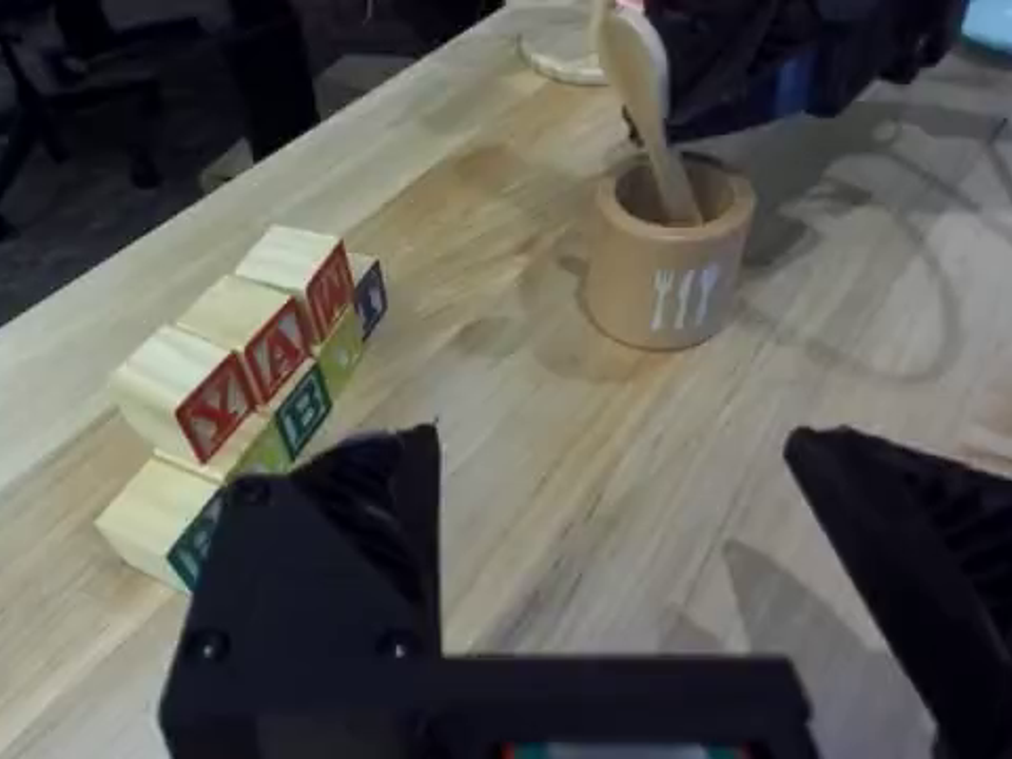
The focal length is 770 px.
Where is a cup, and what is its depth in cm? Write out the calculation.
Position in the image: (660, 285)
Edge pixels: (592, 235), (739, 265)
Span in the image = sqrt((739 - 592)^2 + (265 - 235)^2) = 150 px
Real span: about 5.7 cm
Depth = focal length * real span / span in the image = 770 * 5.7 / 150 = 29.3 cm
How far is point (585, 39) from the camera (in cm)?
48.5
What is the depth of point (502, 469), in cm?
28.5
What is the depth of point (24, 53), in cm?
248.3
